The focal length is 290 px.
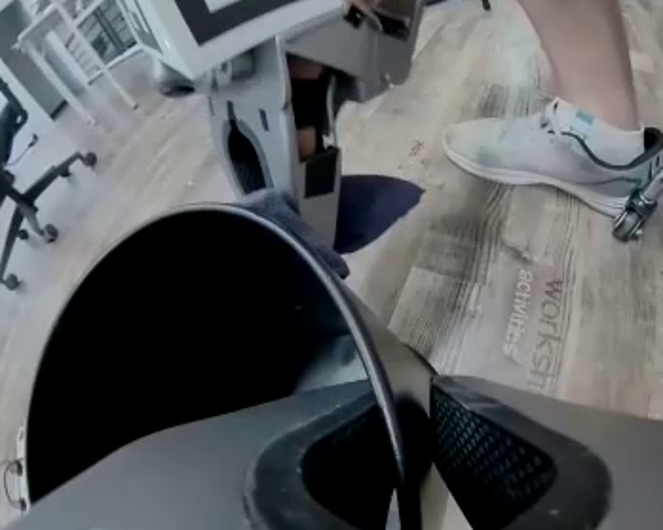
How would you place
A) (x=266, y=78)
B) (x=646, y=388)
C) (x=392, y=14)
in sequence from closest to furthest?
(x=266, y=78) < (x=392, y=14) < (x=646, y=388)

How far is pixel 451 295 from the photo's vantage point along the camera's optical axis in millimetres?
311

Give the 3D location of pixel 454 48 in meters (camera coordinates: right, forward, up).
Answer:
(0.275, 0.547, 0.541)

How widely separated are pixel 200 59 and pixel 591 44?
32.5cm

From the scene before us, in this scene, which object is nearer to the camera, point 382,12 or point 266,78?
point 266,78

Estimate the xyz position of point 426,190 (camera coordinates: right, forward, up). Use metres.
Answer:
(0.134, 0.388, 0.108)

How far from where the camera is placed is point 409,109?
490mm

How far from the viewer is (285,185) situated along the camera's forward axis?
0.139 metres

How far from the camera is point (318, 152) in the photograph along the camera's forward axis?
0.136 meters

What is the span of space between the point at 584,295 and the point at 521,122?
0.774 feet

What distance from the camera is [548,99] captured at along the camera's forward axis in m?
0.374

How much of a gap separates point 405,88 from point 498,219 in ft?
1.263

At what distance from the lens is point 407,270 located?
348 millimetres

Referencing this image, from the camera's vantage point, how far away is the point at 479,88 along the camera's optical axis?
44.8 cm

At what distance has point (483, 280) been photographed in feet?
0.988

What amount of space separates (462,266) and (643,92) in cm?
55.6

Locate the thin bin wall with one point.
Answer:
(350,321)

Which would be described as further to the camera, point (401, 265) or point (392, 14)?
point (401, 265)
